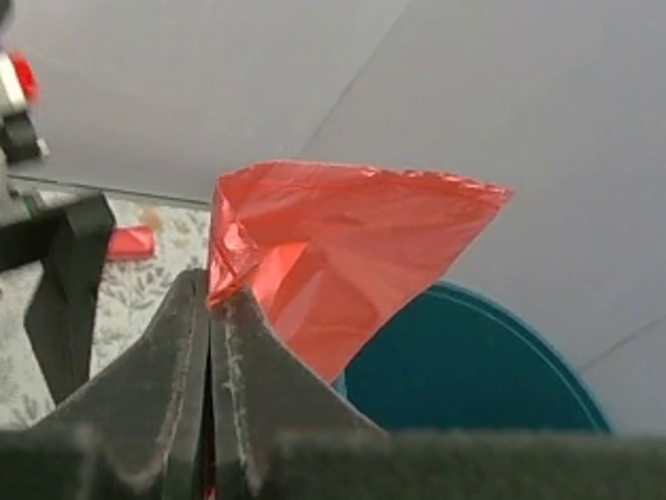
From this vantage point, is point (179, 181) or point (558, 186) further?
point (179, 181)

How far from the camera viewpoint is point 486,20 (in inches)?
32.03

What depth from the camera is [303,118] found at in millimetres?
989

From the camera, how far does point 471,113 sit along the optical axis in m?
0.822

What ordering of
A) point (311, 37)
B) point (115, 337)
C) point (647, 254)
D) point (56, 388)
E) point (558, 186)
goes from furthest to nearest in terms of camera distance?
point (311, 37)
point (115, 337)
point (558, 186)
point (647, 254)
point (56, 388)

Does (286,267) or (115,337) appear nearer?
(286,267)

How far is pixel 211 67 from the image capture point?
873 millimetres

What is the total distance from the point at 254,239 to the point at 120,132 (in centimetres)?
79.3

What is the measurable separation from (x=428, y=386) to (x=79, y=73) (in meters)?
0.456

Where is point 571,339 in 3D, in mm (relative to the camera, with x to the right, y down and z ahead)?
(192, 71, 722)

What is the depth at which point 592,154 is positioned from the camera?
2.348 ft

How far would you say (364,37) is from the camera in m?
0.914

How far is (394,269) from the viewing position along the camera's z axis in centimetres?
17.4

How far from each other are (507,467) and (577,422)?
0.664 m

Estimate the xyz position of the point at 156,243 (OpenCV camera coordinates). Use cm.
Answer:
(-19.4, -0.7, 90.5)

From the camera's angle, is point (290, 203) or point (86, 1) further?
point (86, 1)

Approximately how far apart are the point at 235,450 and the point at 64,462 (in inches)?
1.62

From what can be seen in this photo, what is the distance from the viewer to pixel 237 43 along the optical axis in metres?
0.860

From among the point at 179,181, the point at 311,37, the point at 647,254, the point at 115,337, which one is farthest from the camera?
the point at 179,181

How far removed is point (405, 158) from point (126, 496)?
2.820ft

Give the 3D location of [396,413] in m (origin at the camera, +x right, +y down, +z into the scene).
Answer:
(0.051, 0.137, 0.730)

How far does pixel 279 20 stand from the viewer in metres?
0.853

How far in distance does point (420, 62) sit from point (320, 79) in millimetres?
123
